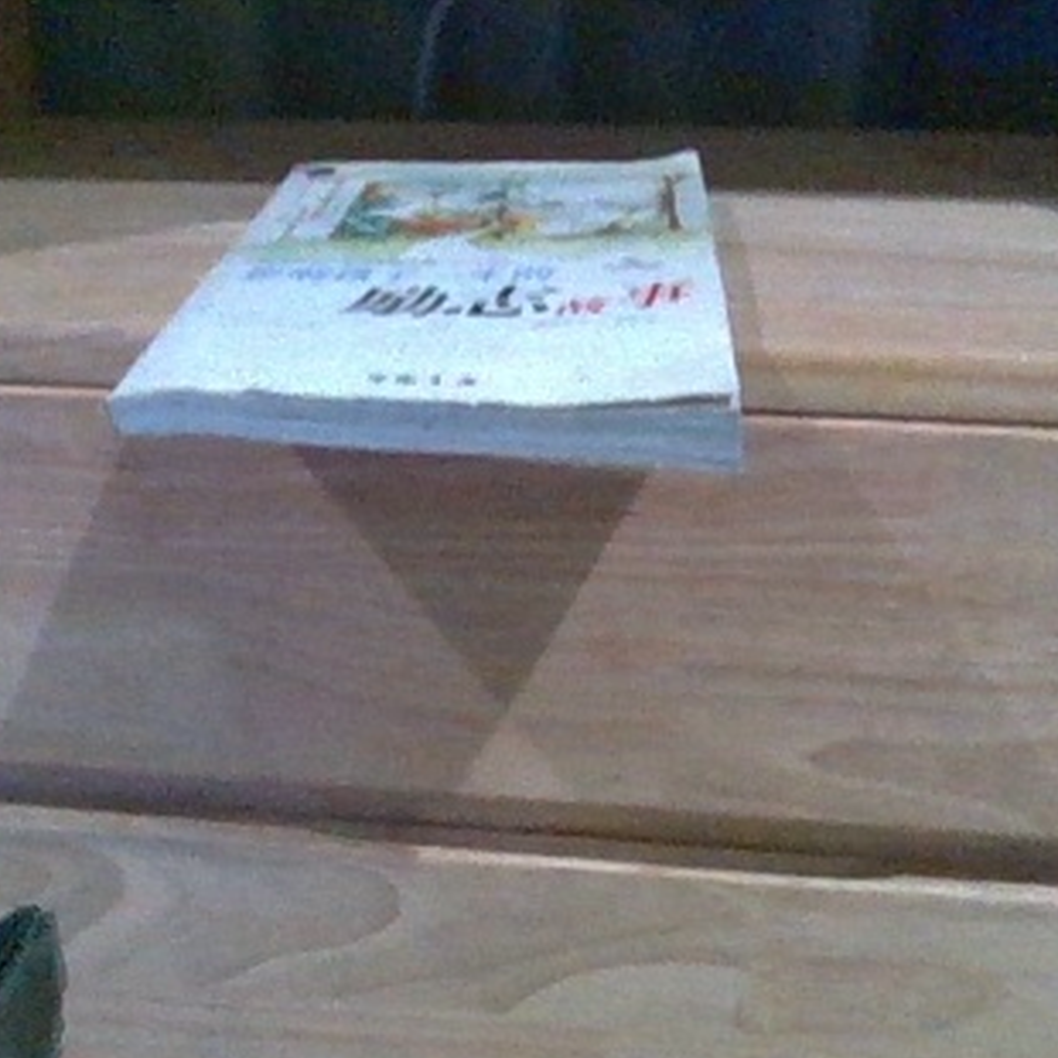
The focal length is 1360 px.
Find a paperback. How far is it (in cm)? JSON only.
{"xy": [465, 298], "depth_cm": 34.8}
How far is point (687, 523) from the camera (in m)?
0.364
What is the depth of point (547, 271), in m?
0.364
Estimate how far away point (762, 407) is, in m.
0.347
